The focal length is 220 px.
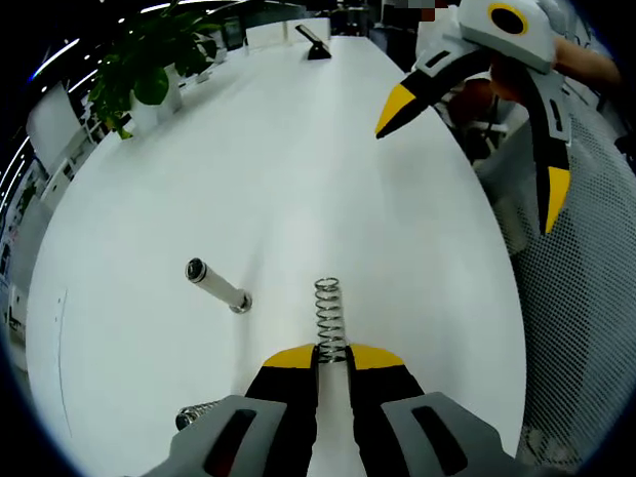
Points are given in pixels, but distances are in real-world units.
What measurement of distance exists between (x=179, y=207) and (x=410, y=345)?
24.7cm

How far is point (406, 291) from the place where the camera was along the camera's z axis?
138 mm

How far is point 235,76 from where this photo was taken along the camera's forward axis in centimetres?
47.5

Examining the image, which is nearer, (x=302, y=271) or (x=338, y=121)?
(x=302, y=271)

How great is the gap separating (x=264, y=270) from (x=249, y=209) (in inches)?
2.43

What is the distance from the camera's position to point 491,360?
0.10 m

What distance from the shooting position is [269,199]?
0.19 metres

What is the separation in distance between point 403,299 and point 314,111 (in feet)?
0.90

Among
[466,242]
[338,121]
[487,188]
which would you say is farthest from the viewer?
[338,121]

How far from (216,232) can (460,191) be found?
23.5 centimetres

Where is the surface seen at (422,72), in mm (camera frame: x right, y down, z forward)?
(81, -134, 121)

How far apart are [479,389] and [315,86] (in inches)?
18.92

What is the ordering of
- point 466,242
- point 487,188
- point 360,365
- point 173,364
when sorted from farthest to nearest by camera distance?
point 487,188 > point 466,242 > point 173,364 > point 360,365

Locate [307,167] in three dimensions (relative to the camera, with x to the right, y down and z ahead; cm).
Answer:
(-1.1, -7.0, 20.9)

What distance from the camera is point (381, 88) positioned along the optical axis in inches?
12.86

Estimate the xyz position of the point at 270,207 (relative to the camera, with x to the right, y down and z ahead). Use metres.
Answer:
(-0.041, -0.027, 0.185)

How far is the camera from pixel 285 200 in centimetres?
18.8

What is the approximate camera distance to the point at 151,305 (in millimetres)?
144

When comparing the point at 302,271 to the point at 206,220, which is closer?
the point at 302,271

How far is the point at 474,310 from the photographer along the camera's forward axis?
0.12 metres

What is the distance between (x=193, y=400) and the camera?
104 mm

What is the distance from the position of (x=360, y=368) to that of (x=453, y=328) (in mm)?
87

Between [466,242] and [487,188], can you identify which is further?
[487,188]
